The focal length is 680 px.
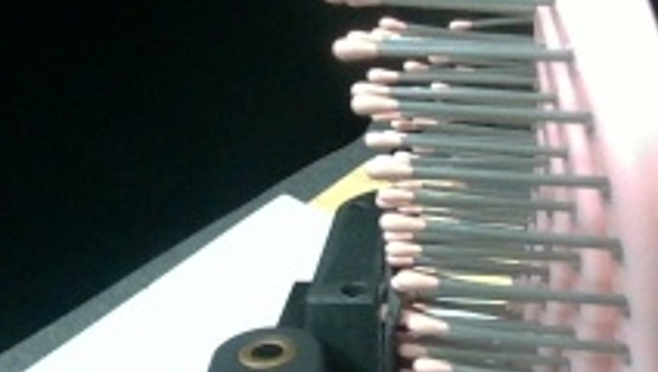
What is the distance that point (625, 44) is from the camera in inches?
2.28

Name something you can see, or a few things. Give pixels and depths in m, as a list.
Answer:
- pink brush (600, 212): 0.063 m

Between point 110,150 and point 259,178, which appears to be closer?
point 110,150

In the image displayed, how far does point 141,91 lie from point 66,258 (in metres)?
0.33

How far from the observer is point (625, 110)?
5.7 centimetres

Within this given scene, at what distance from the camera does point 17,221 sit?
3.951 feet

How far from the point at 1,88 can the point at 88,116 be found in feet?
0.46

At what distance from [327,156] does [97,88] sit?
544mm

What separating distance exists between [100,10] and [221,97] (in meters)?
0.27

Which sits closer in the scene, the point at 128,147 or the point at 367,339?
the point at 367,339

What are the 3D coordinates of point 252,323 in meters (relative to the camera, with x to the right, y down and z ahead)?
(-0.045, 0.086, 0.424)

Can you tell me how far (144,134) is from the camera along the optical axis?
1289mm

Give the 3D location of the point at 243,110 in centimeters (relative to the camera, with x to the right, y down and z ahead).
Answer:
(-16.5, -15.1, 139.5)

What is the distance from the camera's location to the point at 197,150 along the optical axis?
4.483 feet

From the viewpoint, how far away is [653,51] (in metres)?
0.06

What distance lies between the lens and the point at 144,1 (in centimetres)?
121.3

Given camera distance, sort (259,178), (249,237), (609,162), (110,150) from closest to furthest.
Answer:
(609,162) < (249,237) < (110,150) < (259,178)

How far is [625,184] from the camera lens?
5.7 cm
